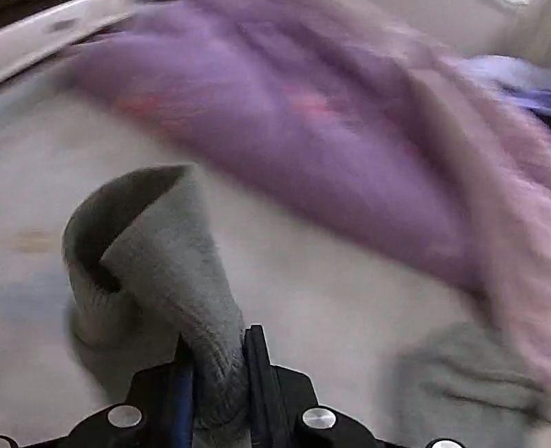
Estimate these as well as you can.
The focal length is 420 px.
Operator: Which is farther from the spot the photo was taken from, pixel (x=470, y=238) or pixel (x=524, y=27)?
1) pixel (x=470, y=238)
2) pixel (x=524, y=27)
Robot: 2)
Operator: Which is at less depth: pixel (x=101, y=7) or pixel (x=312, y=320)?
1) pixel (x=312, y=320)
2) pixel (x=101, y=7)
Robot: 1)
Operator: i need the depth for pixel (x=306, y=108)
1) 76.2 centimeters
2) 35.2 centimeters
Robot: 1)
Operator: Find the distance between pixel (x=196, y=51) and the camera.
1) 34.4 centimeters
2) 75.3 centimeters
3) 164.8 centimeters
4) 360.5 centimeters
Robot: 2)
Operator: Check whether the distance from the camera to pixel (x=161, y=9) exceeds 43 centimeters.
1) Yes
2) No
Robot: 1)
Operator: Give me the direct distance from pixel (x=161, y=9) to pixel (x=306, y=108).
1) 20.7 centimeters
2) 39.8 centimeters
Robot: 2)
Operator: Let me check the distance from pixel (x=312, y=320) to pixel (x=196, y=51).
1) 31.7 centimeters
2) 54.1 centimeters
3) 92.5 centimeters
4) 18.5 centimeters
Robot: 2)
